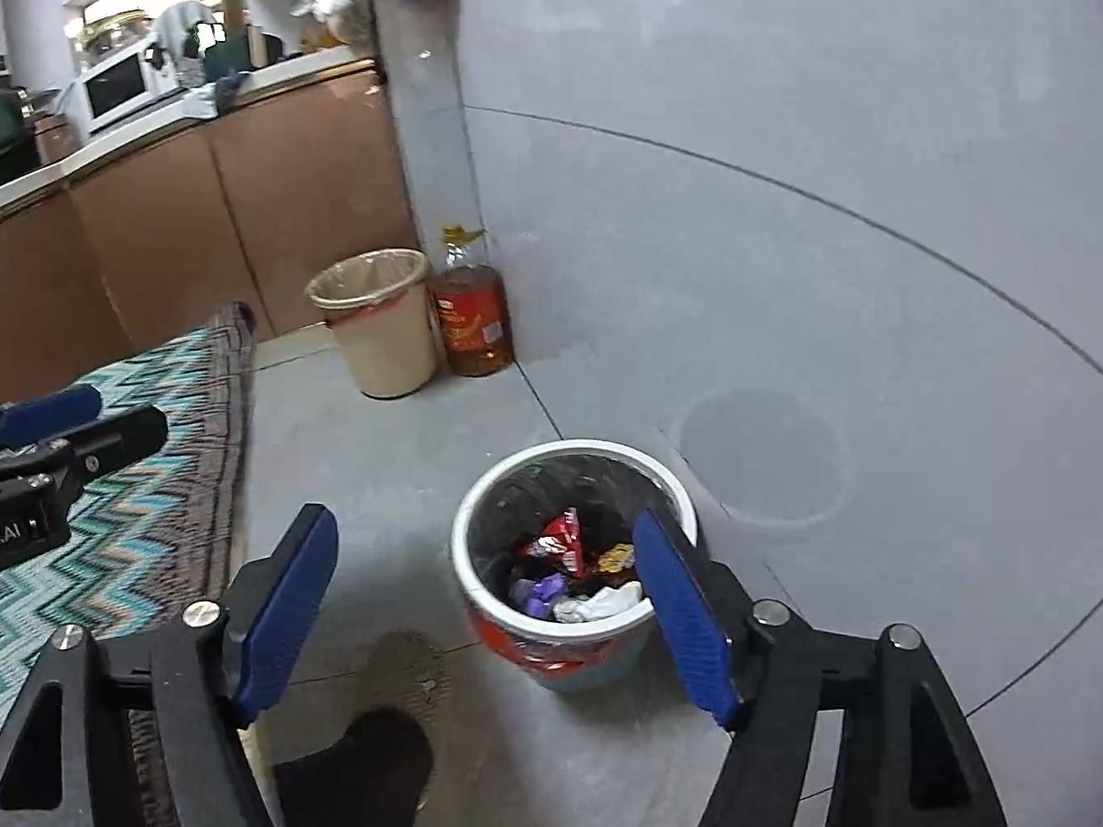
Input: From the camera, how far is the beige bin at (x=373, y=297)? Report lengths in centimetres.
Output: It's 98.7 cm away.
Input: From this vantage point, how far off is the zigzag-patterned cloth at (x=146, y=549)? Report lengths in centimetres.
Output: The camera is 26.4 cm from the zigzag-patterned cloth at (x=146, y=549).
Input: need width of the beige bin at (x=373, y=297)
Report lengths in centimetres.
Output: 22.6 cm
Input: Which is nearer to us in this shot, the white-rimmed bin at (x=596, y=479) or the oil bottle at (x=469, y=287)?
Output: The white-rimmed bin, it seems.
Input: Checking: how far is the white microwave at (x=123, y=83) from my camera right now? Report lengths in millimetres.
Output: Approximately 1188 mm.
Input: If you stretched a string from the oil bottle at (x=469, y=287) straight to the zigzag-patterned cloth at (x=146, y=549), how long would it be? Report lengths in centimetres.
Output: It's about 89.5 cm.
